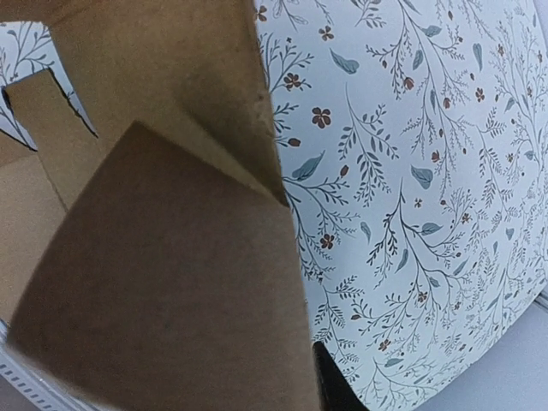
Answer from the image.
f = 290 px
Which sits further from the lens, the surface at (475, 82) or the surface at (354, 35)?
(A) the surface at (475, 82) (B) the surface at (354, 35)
A
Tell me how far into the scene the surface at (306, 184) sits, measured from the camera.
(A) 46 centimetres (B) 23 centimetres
B
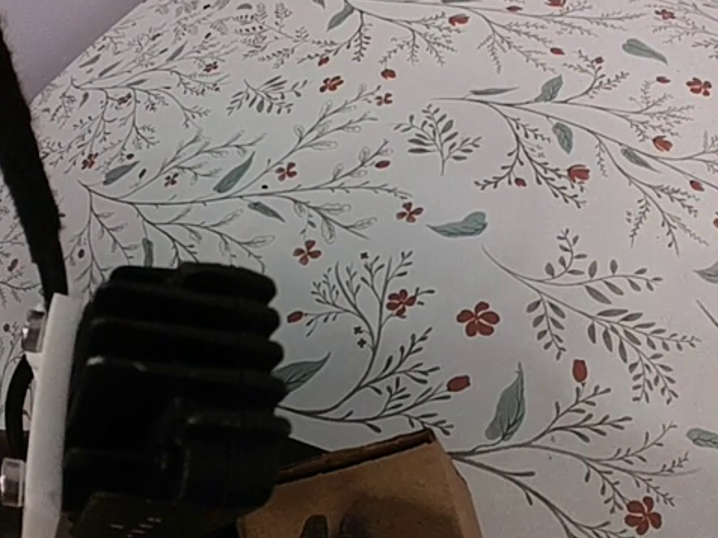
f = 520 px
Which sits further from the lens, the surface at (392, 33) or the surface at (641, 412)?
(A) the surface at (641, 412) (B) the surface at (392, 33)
B
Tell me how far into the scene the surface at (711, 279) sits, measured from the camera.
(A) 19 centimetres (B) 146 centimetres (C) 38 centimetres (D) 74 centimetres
A
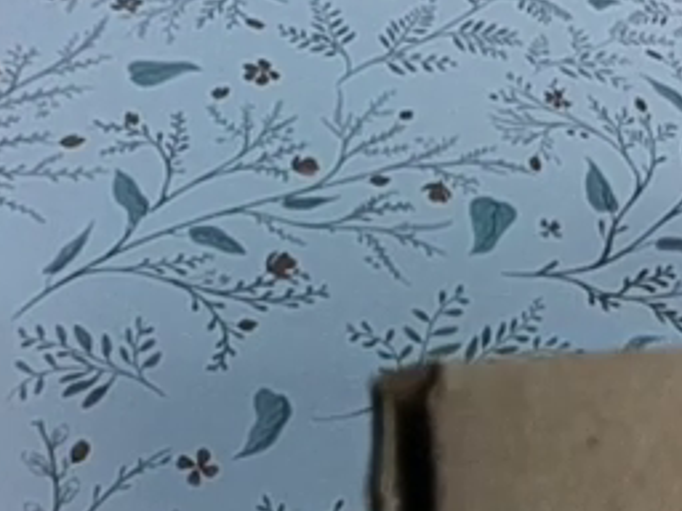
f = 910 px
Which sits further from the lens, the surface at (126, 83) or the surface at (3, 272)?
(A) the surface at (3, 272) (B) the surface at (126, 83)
B
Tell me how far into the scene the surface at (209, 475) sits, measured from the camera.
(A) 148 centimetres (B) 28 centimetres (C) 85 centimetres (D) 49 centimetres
B
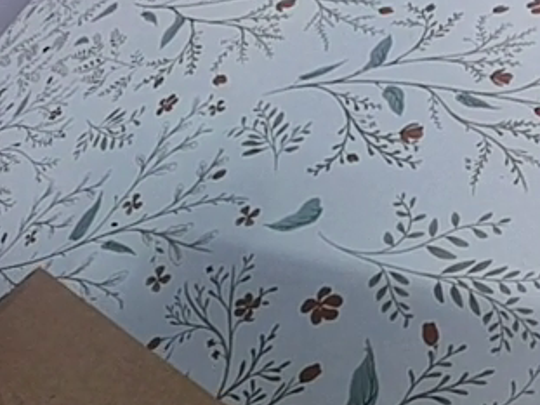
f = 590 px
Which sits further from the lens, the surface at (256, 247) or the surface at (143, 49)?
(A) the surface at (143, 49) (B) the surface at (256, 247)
A
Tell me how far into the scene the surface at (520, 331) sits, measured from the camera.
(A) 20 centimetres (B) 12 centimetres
A
